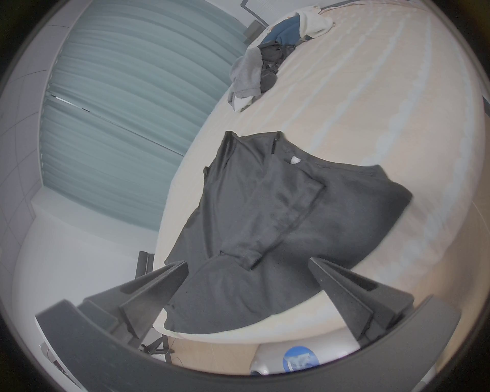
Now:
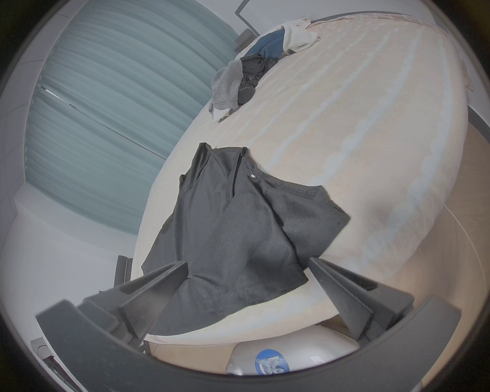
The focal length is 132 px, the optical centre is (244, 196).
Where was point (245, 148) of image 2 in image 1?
[279, 133]
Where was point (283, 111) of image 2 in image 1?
[316, 93]
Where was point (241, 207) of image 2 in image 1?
[287, 192]
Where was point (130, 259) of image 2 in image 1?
[151, 255]
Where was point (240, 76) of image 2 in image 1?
[260, 64]
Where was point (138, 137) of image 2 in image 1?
[154, 135]
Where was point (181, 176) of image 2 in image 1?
[205, 168]
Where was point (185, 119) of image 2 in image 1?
[200, 114]
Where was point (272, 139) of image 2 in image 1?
[310, 121]
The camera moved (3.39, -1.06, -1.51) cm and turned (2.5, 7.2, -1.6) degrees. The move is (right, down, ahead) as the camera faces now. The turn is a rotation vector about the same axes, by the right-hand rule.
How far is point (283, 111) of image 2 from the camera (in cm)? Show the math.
Same point in image 1: (316, 93)
Lens distortion: too large to triangulate
Estimated depth ≈ 21.0 cm
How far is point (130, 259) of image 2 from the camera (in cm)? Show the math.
Same point in image 1: (151, 255)
Lens distortion: too large to triangulate
Estimated depth ≈ 161.0 cm
